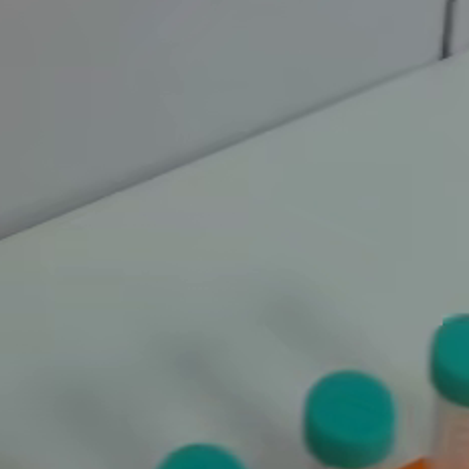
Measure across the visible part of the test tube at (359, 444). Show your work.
Real size ≈ 1.8 cm
Edge pixels: (306, 444), (393, 444)
Apparent size = 393 - 306 = 87 px
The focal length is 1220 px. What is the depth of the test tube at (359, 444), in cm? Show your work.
Distance = focal length * real size / apparent size = 1220 * 1.8 / 87 = 25.2 cm
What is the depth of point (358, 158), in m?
0.49
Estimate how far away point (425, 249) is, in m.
0.46
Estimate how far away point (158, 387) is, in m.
0.41
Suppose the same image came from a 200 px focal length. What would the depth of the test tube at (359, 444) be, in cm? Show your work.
Distance = focal length * real size / apparent size = 200 * 1.8 / 87 = 4.1 cm
